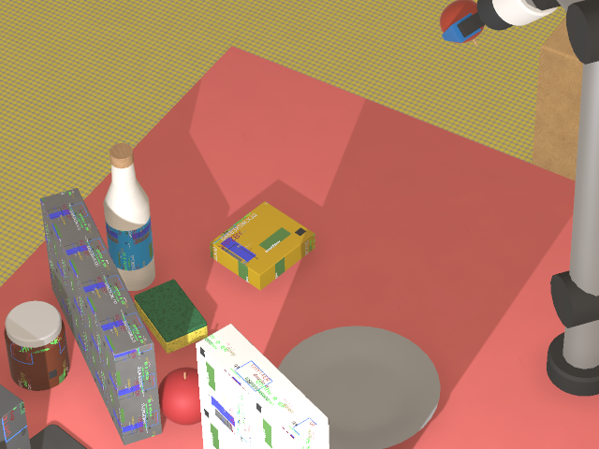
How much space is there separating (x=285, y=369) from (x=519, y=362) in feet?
1.004

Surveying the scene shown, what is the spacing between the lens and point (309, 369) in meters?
3.069

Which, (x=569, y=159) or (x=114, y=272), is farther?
(x=569, y=159)

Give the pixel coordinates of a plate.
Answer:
(365, 384)

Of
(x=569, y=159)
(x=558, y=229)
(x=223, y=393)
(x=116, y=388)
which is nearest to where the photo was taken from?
(x=223, y=393)

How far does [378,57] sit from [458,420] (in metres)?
2.029

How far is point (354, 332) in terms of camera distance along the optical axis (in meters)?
3.103

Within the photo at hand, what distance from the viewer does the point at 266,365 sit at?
2.713m

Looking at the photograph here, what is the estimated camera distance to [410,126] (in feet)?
11.176

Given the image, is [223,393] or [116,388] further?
[116,388]

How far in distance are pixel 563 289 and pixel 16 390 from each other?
0.720m

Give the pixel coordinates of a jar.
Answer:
[36, 346]

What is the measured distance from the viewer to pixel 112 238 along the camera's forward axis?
3125mm

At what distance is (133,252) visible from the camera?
10.279 ft

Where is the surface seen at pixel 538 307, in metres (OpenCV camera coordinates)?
(0.319, 0.110, 3.151)

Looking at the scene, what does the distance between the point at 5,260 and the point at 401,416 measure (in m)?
1.699

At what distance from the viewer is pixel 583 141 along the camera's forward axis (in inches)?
109.25

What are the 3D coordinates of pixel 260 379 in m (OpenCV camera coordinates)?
(-0.044, 0.177, 2.698)

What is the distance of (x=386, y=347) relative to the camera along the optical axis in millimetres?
3089
